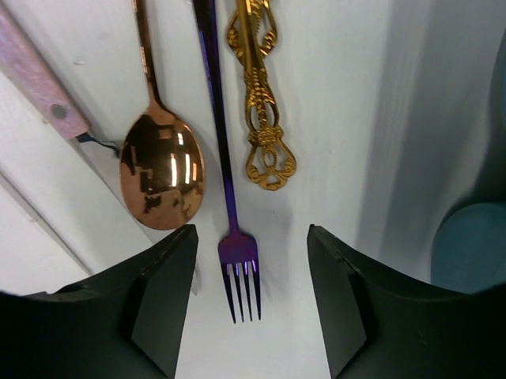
Q: If you convert top-origin pixel y to y-up coordinates using y' = height - y, which has the larger y', the gold filigree handle seen at (277, 170) or the purple fork seen at (238, 252)?
A: the gold filigree handle
Q: If the picture were reflected across its vertical centre line, is the purple fork seen at (238, 252) then to the right or left of the copper spoon seen at (162, 171)?
A: left
Q: Suppose the image is rotated 180 degrees. Which of the purple fork seen at (238, 252) or the gold filigree handle seen at (277, 170) would end up nearer the bottom edge?
A: the gold filigree handle
Q: Someone told to hand over the left one of the purple fork seen at (238, 252) and the copper spoon seen at (162, 171), as seen in this photo, gives the purple fork seen at (238, 252). Was that wrong?
A: yes
